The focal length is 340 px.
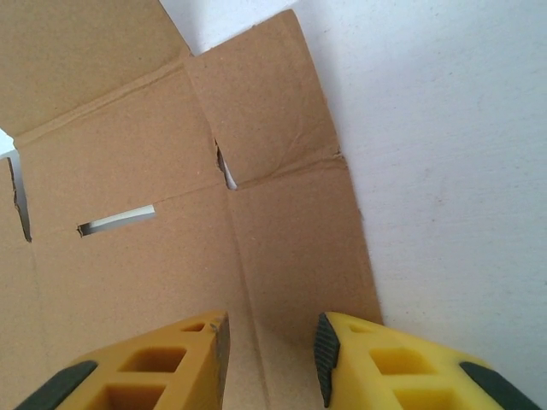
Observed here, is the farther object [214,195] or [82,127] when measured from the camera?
[82,127]

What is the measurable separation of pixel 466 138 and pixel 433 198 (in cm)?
1.7

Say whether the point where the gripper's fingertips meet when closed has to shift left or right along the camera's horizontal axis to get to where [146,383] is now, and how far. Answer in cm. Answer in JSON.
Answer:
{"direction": "left", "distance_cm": 2.4}

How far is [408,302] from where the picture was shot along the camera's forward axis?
0.302 ft

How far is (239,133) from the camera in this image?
0.10 metres

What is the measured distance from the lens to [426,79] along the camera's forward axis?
89 millimetres

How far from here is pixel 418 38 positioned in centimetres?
9.0

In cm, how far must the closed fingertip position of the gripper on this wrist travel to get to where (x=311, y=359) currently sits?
1.5

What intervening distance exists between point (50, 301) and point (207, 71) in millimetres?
124

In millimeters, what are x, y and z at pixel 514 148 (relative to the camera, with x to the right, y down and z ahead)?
(59, -14, 81)

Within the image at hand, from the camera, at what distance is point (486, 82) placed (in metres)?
0.08

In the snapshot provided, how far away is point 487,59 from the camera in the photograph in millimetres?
83

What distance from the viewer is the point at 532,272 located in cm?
8.0

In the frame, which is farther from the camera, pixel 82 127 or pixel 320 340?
pixel 82 127

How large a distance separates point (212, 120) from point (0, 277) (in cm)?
14.4

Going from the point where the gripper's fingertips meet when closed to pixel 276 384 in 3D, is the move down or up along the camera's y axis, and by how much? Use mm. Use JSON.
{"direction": "down", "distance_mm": 20}

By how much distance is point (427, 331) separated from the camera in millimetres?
90

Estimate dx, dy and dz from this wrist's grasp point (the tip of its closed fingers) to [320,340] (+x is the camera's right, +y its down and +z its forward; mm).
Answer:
(12, 5, 6)

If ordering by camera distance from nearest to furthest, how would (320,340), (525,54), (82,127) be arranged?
(525,54) < (320,340) < (82,127)

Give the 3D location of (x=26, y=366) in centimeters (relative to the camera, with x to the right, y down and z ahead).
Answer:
(-11.9, 7.8, 15.9)

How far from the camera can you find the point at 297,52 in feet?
0.32

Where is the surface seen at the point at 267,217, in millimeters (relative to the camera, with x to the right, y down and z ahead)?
(-3, 4, 104)

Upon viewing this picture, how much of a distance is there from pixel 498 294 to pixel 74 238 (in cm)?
15.3

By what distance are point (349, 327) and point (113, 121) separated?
0.11 m

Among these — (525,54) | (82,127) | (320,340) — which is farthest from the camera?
(82,127)

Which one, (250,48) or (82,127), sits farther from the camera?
(82,127)

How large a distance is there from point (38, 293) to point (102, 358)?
0.11 m
